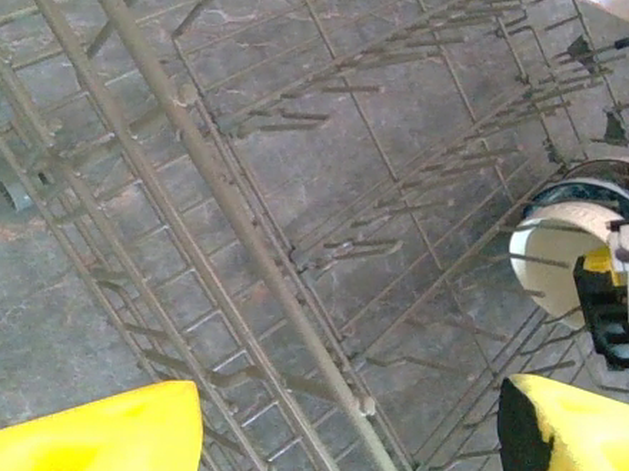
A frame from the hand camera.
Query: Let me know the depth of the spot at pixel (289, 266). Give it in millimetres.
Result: 401 millimetres
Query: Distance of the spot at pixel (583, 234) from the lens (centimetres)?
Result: 43.9 centimetres
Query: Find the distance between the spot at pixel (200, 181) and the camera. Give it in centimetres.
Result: 38.3 centimetres
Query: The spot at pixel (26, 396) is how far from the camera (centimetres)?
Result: 32.2 centimetres
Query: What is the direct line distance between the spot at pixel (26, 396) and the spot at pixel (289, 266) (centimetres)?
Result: 17.5 centimetres
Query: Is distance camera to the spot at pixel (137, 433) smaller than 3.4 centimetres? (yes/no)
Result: no
